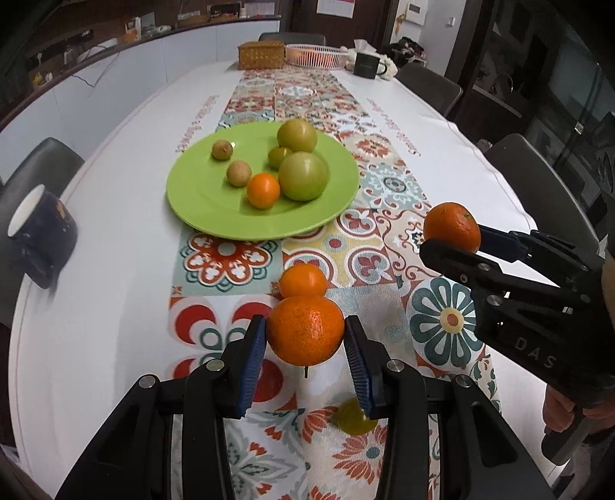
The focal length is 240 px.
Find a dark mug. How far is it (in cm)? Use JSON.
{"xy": [366, 65], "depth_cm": 58.6}
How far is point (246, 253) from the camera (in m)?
0.20
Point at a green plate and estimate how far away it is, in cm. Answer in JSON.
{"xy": [201, 197], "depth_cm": 22.3}
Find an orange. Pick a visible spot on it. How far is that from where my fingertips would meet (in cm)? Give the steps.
Where the fingertips would meet: at (304, 323), depth ≈ 13.1 cm
Orange: at (304, 327), depth ≈ 10.4 cm
Forward = object depth - fingertip depth = 10.4 - 13.1 = -2.7 cm
Right of the fingertips ≈ 0.0 cm
Down from the fingertips ≈ -0.5 cm
Straight-line distance = √(forward² + right² + down²) = √((-2.7)² + 0.0² + (-0.5)²) = 2.7 cm
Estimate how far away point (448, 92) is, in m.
0.50
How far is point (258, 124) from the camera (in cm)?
29.5
